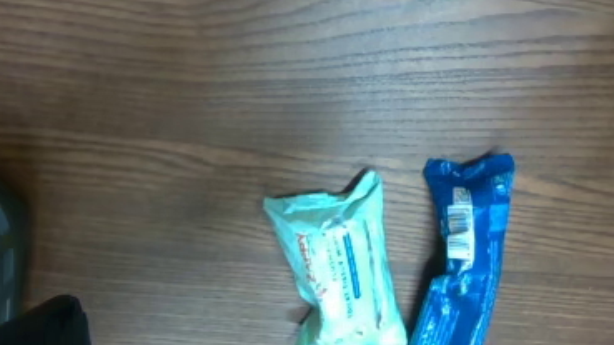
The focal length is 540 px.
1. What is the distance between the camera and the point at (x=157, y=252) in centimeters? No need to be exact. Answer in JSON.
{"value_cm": 38}
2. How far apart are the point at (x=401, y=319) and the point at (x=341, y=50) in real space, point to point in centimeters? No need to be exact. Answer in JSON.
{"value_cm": 20}
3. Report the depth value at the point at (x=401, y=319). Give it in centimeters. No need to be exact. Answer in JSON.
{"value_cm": 40}
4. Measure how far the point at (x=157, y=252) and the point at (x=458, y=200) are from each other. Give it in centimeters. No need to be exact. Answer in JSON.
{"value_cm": 21}
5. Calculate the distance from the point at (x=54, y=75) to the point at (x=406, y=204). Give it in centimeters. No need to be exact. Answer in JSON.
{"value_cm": 25}
